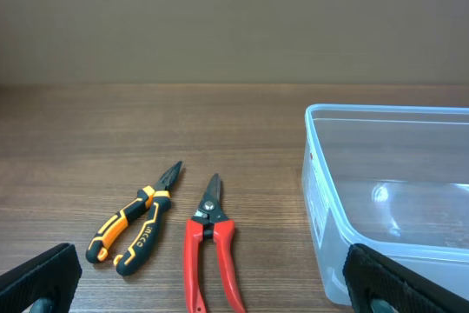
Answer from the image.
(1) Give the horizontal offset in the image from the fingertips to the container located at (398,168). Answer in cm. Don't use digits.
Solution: Right by twenty-two centimetres.
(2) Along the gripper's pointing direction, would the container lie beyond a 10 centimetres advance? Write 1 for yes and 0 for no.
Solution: 1
